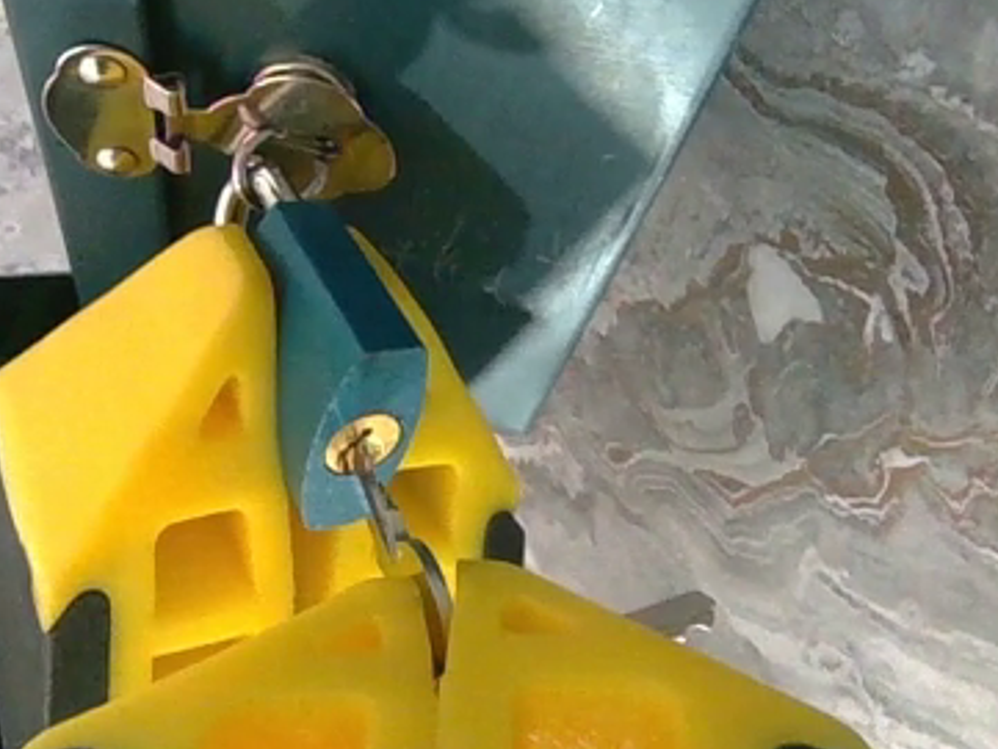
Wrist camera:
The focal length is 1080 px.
- If the jaws kept going straight ahead, would they pass within 10 mm of the small blue padlock? (Y/N)
- N.
- distance from camera to the small blue padlock? Roughly is fine.
- Approx. 100 mm.
